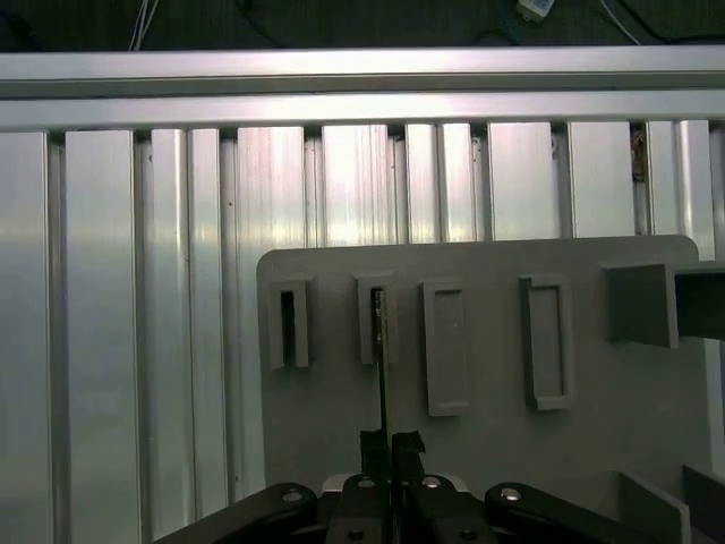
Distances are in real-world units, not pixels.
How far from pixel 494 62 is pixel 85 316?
0.228 metres

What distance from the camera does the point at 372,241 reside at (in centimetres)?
21.1

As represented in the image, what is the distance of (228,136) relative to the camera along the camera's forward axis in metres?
0.215

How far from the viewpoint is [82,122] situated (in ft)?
0.679

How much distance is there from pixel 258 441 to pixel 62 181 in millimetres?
154

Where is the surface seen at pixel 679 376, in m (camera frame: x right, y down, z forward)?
(0.148, 0.046, 0.207)

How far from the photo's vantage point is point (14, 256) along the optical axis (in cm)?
20.6

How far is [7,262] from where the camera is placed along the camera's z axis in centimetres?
20.6

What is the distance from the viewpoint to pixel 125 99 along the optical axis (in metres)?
0.209

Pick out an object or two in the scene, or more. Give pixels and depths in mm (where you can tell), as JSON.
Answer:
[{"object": "narrow slot holder", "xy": [376, 322]}, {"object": "ribbed aluminium table", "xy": [137, 285], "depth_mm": 208}, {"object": "grey fixture plate", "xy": [486, 453], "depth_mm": 201}]

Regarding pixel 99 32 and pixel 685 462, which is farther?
pixel 99 32

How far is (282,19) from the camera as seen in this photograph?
3.463 ft

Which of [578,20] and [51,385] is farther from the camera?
[578,20]

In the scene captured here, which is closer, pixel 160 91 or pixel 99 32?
pixel 160 91

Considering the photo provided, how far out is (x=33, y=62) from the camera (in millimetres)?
207

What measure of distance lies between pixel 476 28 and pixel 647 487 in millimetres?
1126

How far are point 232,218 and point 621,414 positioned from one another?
0.202 metres

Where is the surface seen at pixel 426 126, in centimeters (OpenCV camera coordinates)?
(3.1, -7.2, 21.4)
